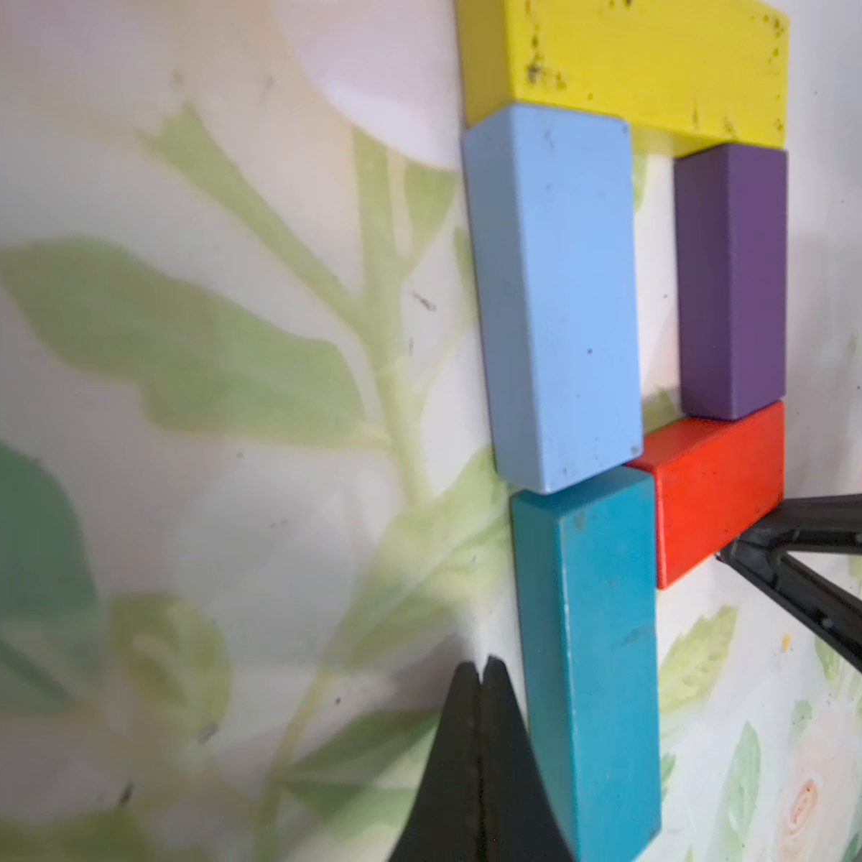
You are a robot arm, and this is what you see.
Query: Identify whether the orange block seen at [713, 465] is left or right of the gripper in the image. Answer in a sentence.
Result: Horizontally, the orange block seen at [713, 465] is offset from the gripper to the right.
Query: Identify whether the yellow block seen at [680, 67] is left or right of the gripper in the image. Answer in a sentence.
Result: Horizontally, the yellow block seen at [680, 67] is offset from the gripper to the right.
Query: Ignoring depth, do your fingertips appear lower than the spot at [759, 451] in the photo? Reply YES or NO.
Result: YES.
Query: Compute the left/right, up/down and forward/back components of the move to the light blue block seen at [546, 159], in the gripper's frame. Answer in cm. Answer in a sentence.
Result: Using the gripper's own axes, the move from the fingertips to the light blue block seen at [546, 159] is 1.0 cm right, 8.8 cm up and 2.8 cm forward.
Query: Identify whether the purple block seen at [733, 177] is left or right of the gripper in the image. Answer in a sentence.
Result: Horizontally, the purple block seen at [733, 177] is offset from the gripper to the right.
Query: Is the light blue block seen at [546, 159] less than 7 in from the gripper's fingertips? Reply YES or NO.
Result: YES
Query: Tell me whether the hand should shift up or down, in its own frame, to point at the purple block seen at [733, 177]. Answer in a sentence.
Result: In the end effector's frame, pointing straight at the purple block seen at [733, 177] requires the gripper to move up.
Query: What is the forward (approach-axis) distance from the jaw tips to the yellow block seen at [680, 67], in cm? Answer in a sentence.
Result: Looking down the gripper's axis, the fingertips are behind the yellow block seen at [680, 67] by 5.4 cm.
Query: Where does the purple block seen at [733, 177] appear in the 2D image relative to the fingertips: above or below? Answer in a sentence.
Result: In the 2D image, the purple block seen at [733, 177] is above the fingertips.
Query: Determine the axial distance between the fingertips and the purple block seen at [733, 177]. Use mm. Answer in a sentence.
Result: The forward distance from the fingertips along the approach axis to the purple block seen at [733, 177] is 61 mm.
